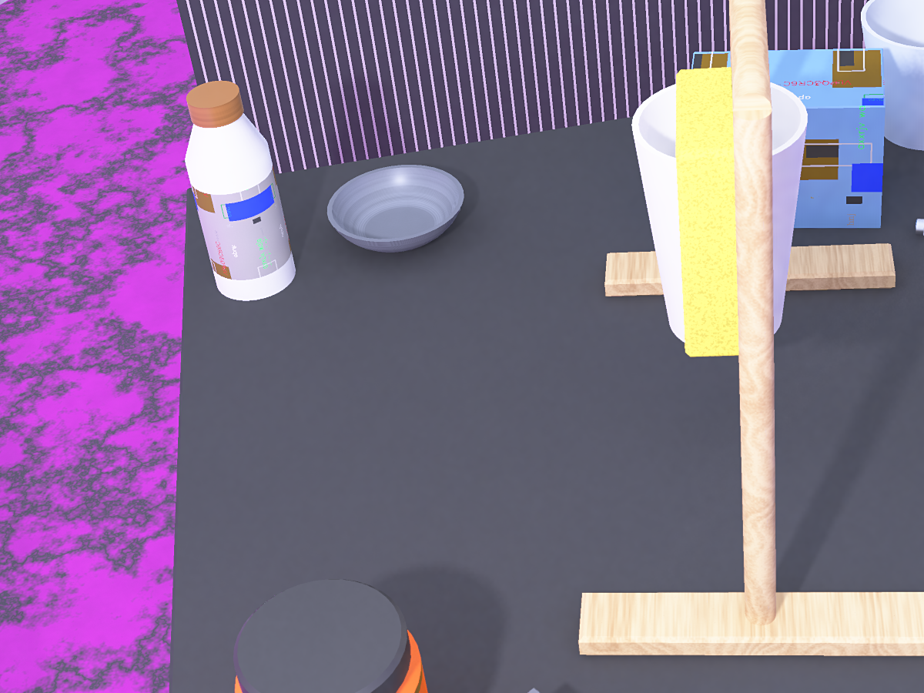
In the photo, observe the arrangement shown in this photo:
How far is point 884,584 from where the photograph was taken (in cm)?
77.4

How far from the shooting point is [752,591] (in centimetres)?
73.7

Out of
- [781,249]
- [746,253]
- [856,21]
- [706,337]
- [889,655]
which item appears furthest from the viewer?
[856,21]

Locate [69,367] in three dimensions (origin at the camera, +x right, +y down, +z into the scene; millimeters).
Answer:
(-561, 30, 2435)

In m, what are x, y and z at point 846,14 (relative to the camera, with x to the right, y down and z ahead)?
(0.313, -0.270, 1.385)

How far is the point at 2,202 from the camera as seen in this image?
2.818m

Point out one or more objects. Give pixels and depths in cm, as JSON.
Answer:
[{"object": "bottle", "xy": [236, 195], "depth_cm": 96.4}]

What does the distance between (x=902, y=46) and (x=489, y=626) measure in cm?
44.7

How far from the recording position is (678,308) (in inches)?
32.51

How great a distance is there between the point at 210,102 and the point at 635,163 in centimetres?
28.3

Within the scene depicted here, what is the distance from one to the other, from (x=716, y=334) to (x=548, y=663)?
0.175 meters

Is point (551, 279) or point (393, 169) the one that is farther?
point (393, 169)

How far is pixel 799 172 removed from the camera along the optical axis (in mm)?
783

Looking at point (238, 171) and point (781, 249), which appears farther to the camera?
point (238, 171)

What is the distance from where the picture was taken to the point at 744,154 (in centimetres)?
60.0

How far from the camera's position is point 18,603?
2070mm

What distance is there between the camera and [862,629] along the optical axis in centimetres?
74.0

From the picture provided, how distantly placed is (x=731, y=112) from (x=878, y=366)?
28.2 cm
